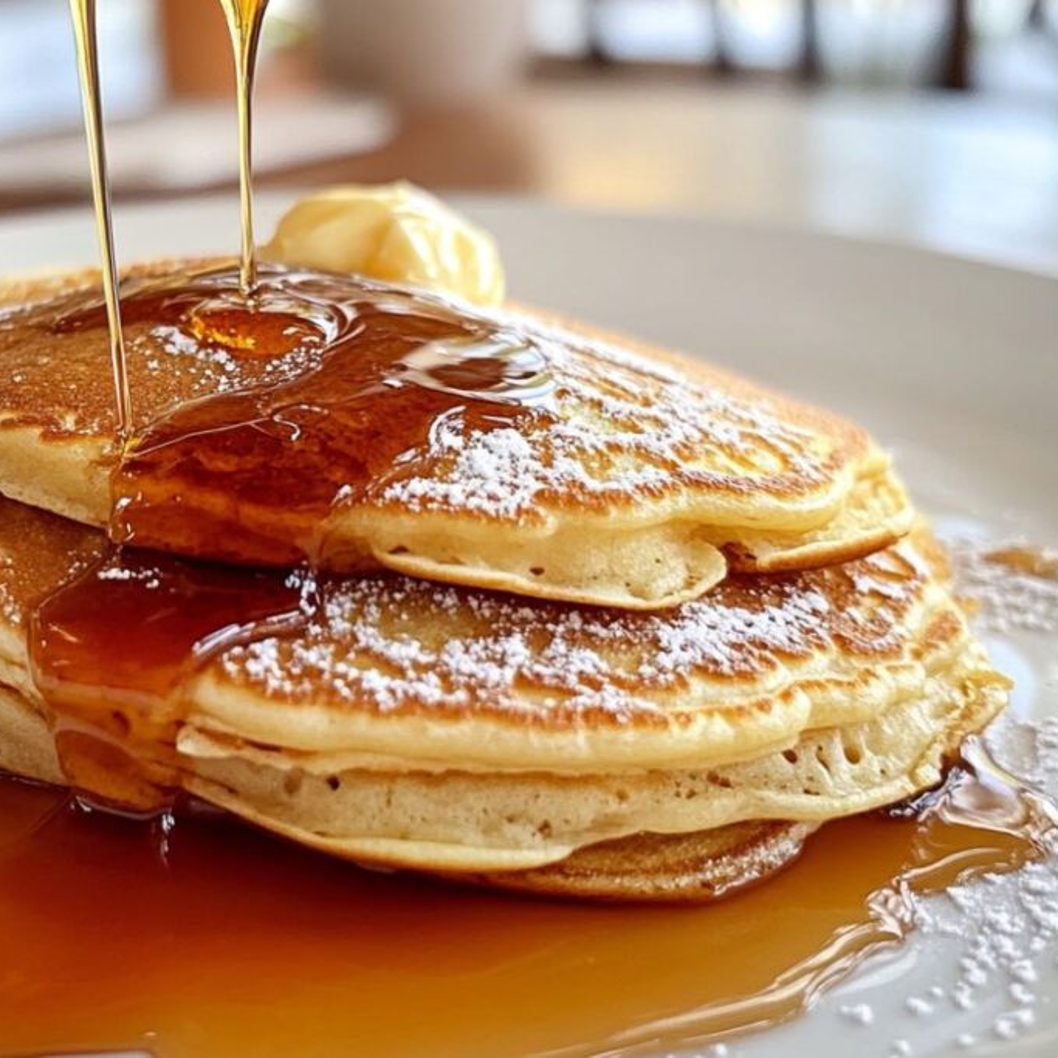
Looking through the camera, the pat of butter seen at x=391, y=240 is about 25.4 centimetres away.
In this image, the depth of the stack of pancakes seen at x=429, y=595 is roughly 20.9 centimetres.
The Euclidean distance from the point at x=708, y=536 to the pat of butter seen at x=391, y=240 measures 6.0 centimetres.
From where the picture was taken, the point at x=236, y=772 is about 20.4 centimetres away.
